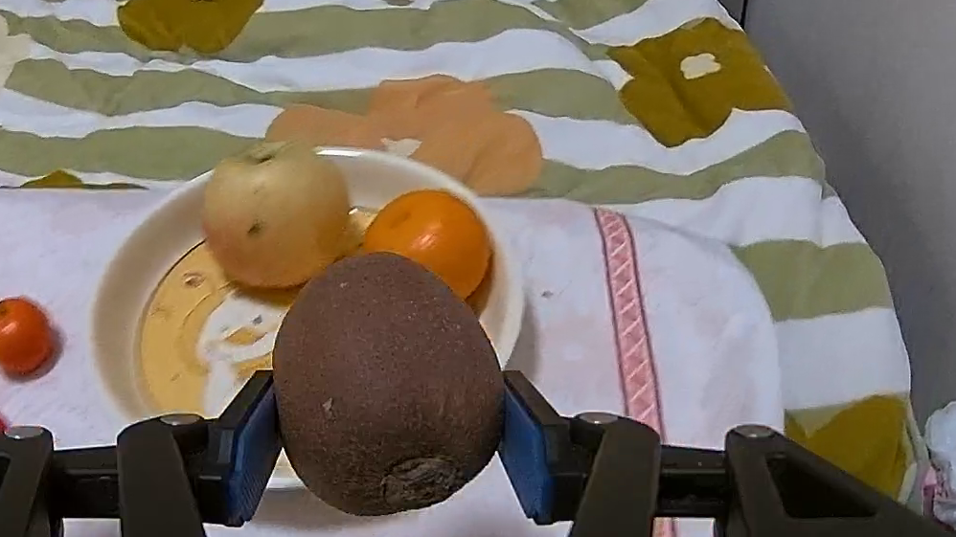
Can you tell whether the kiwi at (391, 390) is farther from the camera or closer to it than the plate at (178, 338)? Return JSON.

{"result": "closer"}

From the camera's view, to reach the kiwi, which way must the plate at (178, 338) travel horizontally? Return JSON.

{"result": "right"}

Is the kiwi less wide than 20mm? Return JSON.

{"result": false}

